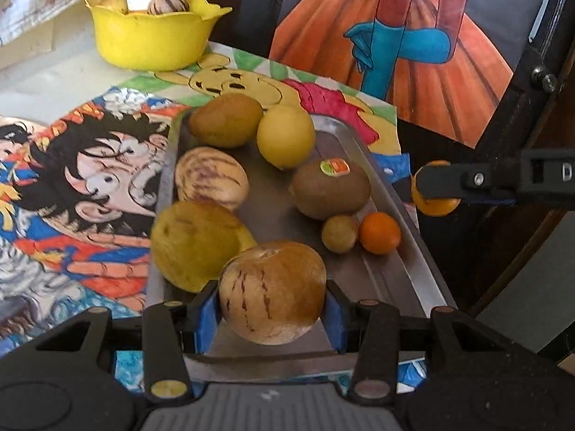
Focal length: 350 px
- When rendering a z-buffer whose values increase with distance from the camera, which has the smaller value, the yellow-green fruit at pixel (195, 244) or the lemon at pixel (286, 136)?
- the yellow-green fruit
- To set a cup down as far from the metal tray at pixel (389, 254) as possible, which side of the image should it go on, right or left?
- left
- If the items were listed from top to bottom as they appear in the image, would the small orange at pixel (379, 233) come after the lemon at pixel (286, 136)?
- yes
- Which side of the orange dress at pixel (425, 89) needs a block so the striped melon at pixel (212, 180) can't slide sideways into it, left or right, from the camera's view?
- left
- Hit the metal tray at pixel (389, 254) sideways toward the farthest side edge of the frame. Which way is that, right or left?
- left
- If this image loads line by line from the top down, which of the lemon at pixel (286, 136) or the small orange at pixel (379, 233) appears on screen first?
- the lemon
